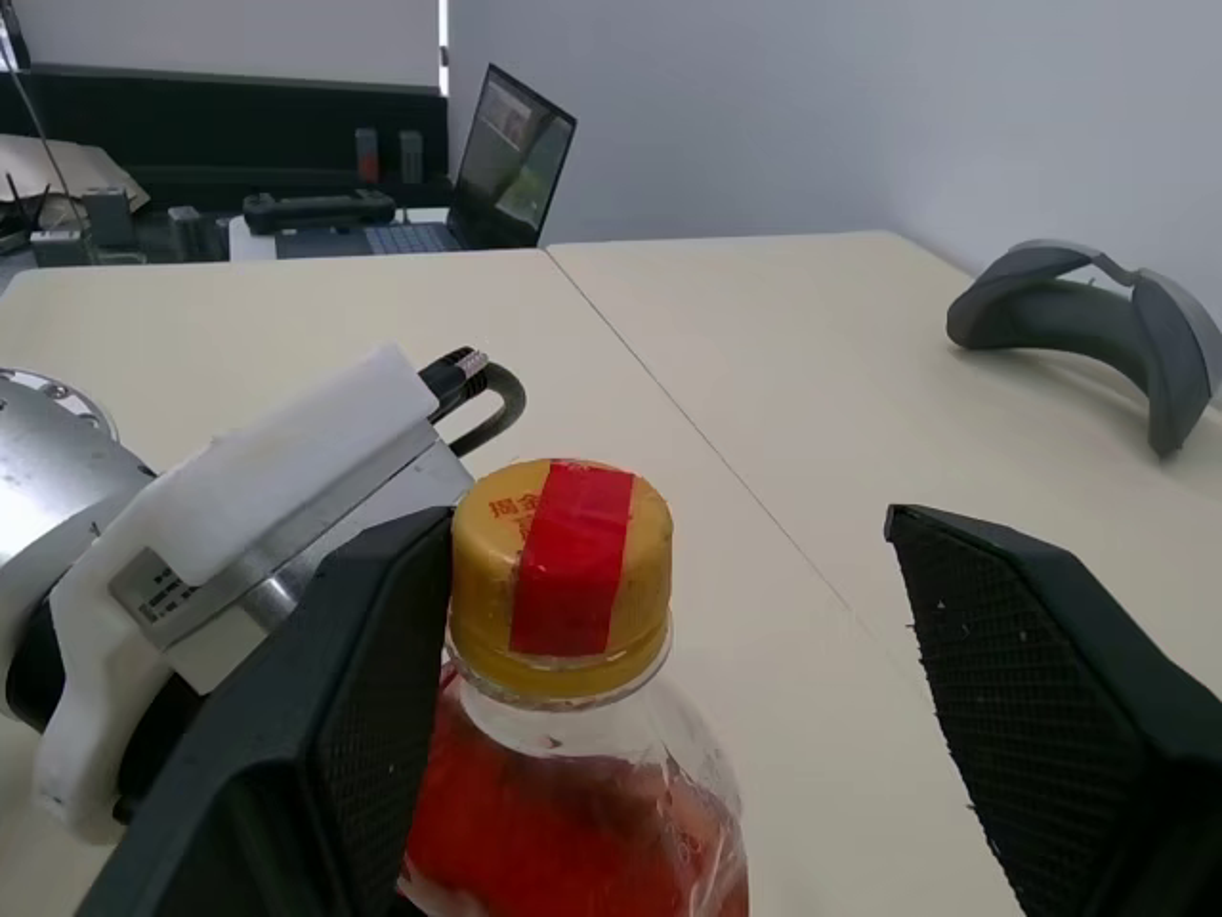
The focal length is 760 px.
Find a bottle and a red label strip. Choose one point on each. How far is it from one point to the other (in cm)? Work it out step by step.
Bottle: at (579, 793), depth ≈ 10.1 cm
Red label strip: at (569, 568), depth ≈ 8.8 cm
Difference in the image plane ≈ 3.2 cm
Depth difference = 10.1 - 8.8 = 1.3 cm
Total distance = √(difference in the image plane² + depth difference²) = √(3.2² + 1.3²) = 3.5 cm
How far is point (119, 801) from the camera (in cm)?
12.4
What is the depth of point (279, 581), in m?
0.096
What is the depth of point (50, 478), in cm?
14.3
